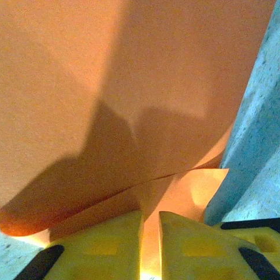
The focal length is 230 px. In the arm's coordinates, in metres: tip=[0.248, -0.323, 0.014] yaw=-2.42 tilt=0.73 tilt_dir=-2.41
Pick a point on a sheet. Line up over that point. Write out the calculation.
Sheet: pixel (136, 87)
Going straight down, the gripper lands at: (145, 219)
Gap right in the image ≈ -0.004 m
Gap up in the image ≈ 0.056 m
Image right, in the arm's axes = (cos(yaw), sin(yaw)) = (cos(-2.42), sin(-2.42)) = (-0.751, -0.661)
Image up, in the arm's axes = (-sin(yaw), cos(yaw)) = (0.661, -0.751)
Move = gap right × image right + gap up × image up = -0.004 × (-0.751, -0.661) + 0.056 × (0.661, -0.751) = (0.040, -0.039) m
Target = tip + move = (0.248, -0.323) + (0.040, -0.039) = (0.288, -0.362) m
Length of the move = √(0.040² + (-0.039)²) = 0.056 m
Lined up before moving (within 0.02 m)? 0.056 ≥ 0.02, so no
